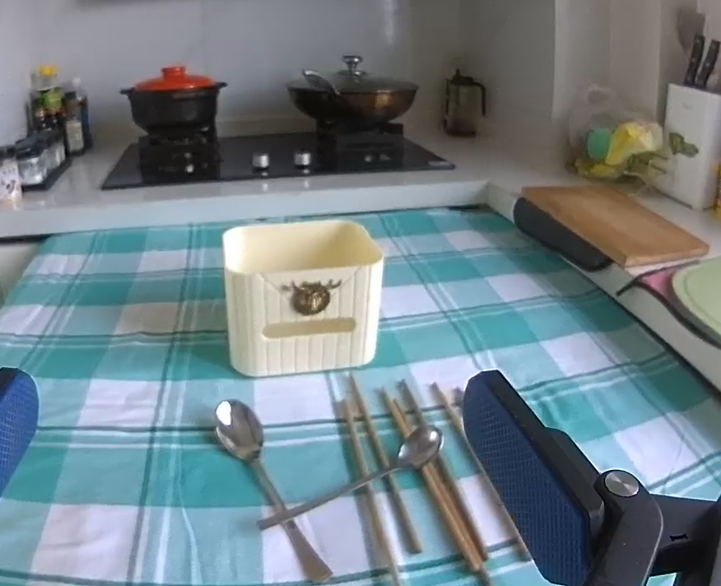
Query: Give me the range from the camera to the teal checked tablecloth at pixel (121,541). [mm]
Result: 330 mm
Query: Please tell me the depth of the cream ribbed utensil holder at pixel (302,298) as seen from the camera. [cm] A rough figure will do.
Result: 50 cm
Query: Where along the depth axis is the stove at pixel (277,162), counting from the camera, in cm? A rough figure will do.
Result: 107 cm
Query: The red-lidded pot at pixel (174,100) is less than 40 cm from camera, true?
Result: nope
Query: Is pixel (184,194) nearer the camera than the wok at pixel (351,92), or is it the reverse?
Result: pixel (184,194)
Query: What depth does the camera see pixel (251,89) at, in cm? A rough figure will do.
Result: 133 cm
